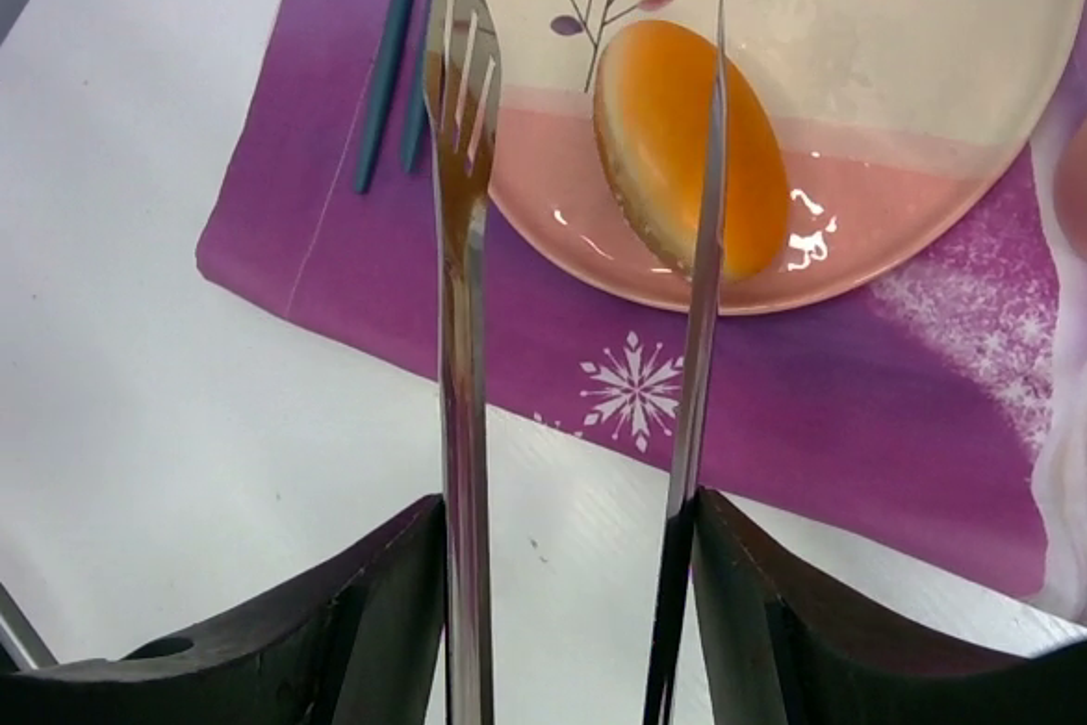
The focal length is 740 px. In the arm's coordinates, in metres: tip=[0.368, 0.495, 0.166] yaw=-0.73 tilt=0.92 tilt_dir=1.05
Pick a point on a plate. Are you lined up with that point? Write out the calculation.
Plate: pixel (904, 76)
Going straight down, the gripper lands at: (669, 470)
Error right in the image ≈ 0.078 m
Error up in the image ≈ 0.125 m
Image right, in the arm's axes = (cos(yaw), sin(yaw)) = (cos(-0.73), sin(-0.73)) = (0.745, -0.667)
Image up, in the arm's axes = (-sin(yaw), cos(yaw)) = (0.667, 0.745)
Move = error right × image right + error up × image up = 0.078 × (0.745, -0.667) + 0.125 × (0.667, 0.745) = (0.141, 0.041) m
Target = tip + move = (0.368, 0.495) + (0.141, 0.041) = (0.509, 0.536) m
Length of the move = √(0.141² + 0.041²) = 0.147 m
Lined up (within 0.02 m)? 0.147 ≥ 0.02, so no
